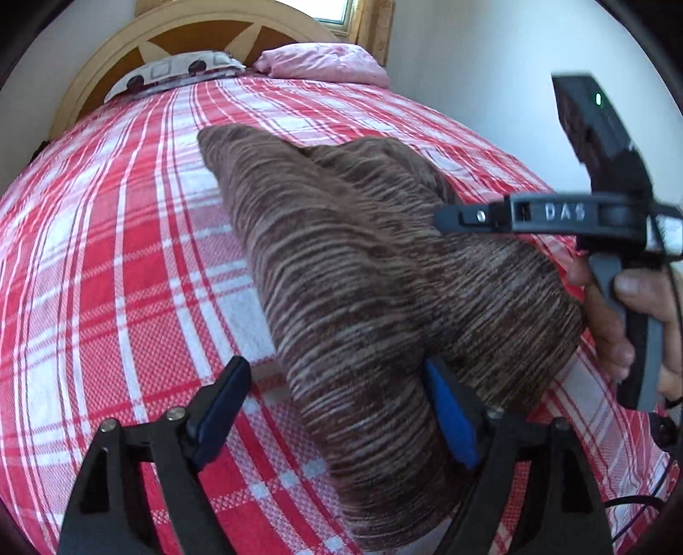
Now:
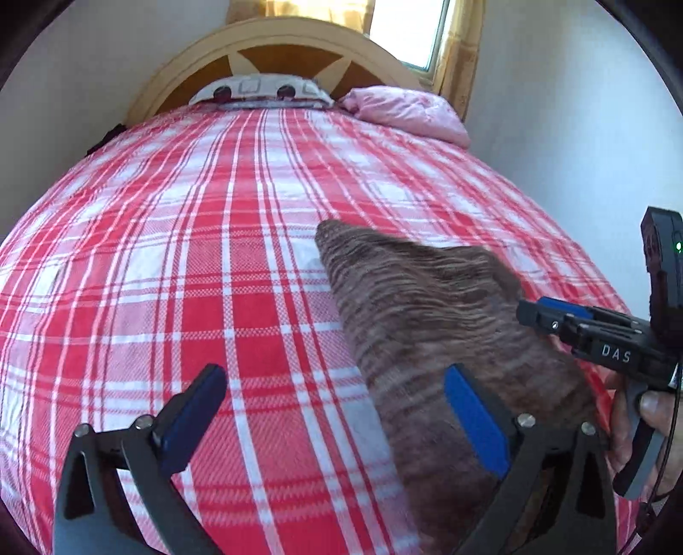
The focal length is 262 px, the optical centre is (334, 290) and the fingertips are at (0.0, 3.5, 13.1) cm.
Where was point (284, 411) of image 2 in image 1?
[160, 317]
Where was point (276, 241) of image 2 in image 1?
[166, 178]
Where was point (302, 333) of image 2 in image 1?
[182, 242]
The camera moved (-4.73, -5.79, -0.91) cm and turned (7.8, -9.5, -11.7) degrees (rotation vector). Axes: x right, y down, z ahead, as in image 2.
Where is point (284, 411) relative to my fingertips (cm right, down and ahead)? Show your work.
In image 1: (160, 317)
Lens distortion: too large to triangulate
Estimated depth ≈ 14.1 cm
Right of the camera ≈ -3.0 cm
Down from the camera ≈ 7.2 cm
From the fingertips = (right, down, depth) - fingertips = (-3.0, 7.2, 14.1) - (0.0, 3.5, 13.1) = (-3.0, 3.7, 1.0) cm
Between the fingers? no
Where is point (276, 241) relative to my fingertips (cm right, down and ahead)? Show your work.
In image 1: (166, 178)
Lens distortion: too large to triangulate
Estimated depth ≈ 24.2 cm
Right of the camera ≈ -5.5 cm
Down from the camera ≈ -4.7 cm
From the fingertips = (right, down, depth) - fingertips = (-5.5, -4.7, 24.2) - (0.0, 3.5, 13.1) = (-5.5, -8.2, 11.1) cm
Between the fingers? no
